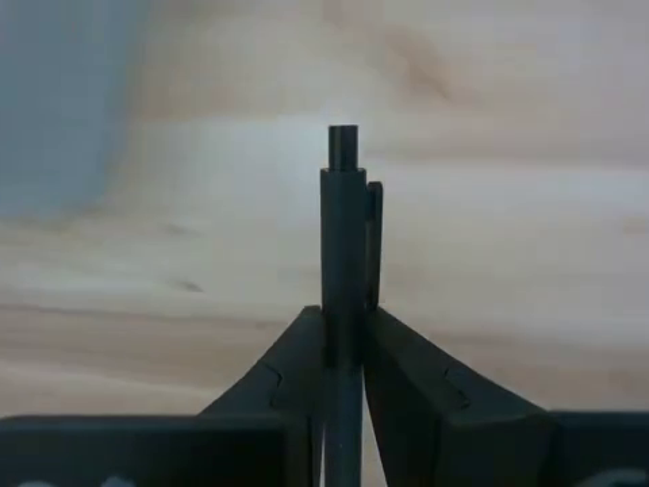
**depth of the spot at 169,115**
Approx. 210 mm

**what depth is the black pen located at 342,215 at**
Approx. 96 mm

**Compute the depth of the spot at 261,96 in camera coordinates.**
Approx. 203 mm

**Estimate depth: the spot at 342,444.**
Approx. 111 mm

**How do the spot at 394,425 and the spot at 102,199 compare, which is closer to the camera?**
The spot at 394,425

